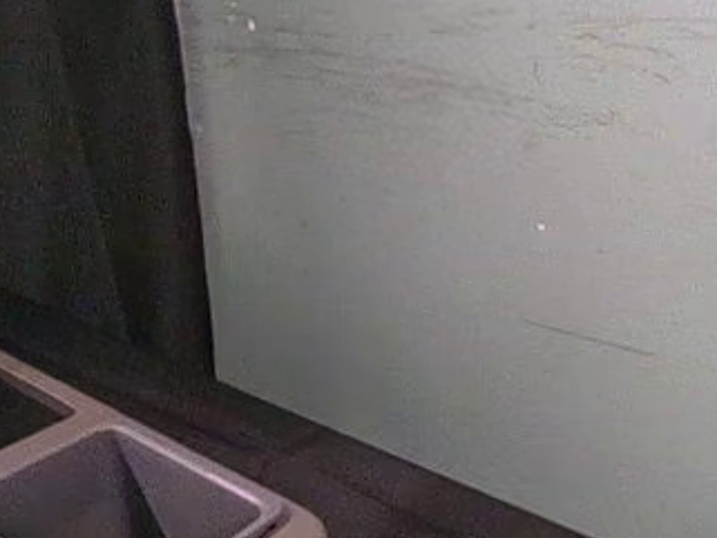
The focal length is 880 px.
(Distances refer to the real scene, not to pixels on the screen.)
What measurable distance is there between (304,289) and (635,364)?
14.24 inches

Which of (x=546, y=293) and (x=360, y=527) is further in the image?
(x=546, y=293)

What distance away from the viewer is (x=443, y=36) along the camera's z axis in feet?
2.428

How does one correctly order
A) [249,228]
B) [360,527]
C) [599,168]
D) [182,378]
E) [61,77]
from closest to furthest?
[360,527] → [182,378] → [599,168] → [61,77] → [249,228]

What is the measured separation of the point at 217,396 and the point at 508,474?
392 millimetres

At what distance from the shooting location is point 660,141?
65.8cm

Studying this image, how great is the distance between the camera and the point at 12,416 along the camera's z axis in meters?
0.265

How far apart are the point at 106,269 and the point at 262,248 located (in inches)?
6.96

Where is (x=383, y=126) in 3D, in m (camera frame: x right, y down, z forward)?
(0.023, -0.131, 0.809)

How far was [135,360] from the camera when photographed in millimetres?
607

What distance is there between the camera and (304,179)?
889 millimetres

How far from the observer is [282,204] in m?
0.917

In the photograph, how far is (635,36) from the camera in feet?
2.112

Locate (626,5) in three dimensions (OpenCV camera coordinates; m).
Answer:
(0.196, -0.193, 0.640)

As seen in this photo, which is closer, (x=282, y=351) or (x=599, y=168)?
(x=599, y=168)

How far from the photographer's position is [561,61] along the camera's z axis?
0.685 meters

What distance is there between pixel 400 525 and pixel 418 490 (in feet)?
0.090

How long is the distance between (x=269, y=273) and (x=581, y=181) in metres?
0.385

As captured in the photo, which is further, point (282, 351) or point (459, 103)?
point (282, 351)

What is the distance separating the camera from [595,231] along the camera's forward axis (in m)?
0.713

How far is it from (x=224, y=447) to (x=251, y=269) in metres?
0.483

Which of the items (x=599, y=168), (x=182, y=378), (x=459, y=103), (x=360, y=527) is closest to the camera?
(x=360, y=527)

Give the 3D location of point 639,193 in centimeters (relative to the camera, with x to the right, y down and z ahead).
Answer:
(21.9, -5.9, 67.9)
